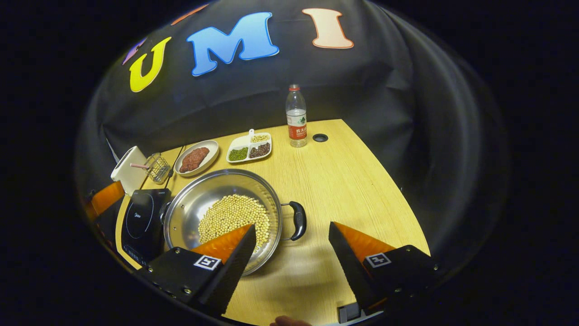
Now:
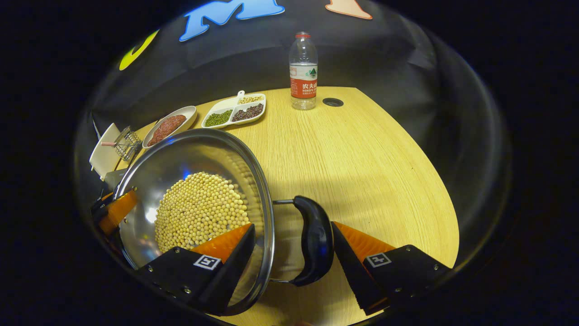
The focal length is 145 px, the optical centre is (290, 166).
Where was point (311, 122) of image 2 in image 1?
[303, 157]
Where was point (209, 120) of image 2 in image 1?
[231, 155]
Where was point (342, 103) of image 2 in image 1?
[327, 138]
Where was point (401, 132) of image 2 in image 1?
[371, 157]
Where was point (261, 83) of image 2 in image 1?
[266, 121]
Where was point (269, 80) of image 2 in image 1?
[271, 119]
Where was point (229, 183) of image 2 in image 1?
[253, 199]
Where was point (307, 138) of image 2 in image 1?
[300, 169]
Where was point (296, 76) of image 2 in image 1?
[291, 123]
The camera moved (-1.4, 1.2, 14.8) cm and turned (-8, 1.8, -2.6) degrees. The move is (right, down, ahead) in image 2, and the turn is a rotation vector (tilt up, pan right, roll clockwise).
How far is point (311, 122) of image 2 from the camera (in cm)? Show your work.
Same point in image 1: (303, 157)
Lens distortion: too large to triangulate
Depth ≈ 27.7 cm
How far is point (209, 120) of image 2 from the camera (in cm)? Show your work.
Same point in image 1: (231, 155)
Lens distortion: too large to triangulate
Depth ≈ 30.5 cm
